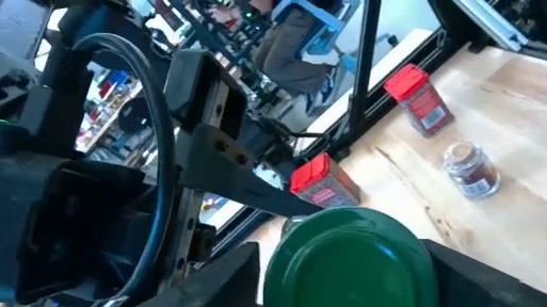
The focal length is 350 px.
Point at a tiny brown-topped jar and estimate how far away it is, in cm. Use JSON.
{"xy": [468, 165], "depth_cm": 34.6}
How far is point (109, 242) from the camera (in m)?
0.148
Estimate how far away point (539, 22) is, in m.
0.570
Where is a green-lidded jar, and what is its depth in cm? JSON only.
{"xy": [352, 294], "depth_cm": 8.4}
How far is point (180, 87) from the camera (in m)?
0.157
